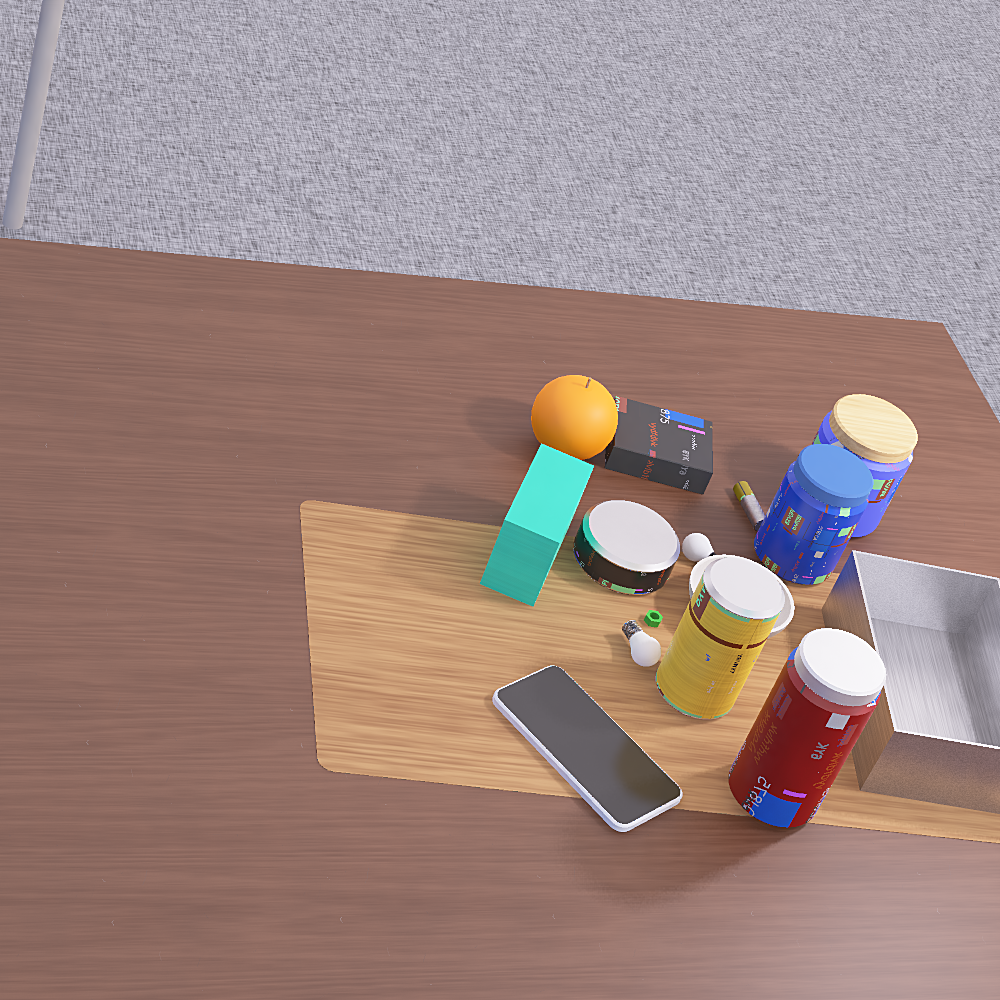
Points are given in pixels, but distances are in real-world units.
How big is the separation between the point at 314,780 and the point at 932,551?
2.239ft

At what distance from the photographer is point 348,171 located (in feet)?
11.69

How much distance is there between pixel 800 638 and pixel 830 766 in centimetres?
23.3

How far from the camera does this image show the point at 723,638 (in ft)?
5.80

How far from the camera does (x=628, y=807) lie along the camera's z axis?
172.4 centimetres

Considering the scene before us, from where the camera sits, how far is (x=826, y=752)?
1.71 m

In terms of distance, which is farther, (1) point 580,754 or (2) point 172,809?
(1) point 580,754

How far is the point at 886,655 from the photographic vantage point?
1949mm

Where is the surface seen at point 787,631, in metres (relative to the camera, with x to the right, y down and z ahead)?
(0.240, 0.110, 1.940)

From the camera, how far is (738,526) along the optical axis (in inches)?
79.82

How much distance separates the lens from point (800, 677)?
1685 millimetres

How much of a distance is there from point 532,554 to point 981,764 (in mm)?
386

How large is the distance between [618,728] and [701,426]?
1.274 ft

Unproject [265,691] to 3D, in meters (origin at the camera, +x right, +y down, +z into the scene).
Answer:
(-0.174, 0.142, 1.719)

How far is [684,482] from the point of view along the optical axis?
203.8 centimetres

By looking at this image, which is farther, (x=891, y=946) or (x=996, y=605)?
(x=996, y=605)

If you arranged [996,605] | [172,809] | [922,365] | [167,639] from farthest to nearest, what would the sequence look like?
[922,365] → [996,605] → [167,639] → [172,809]
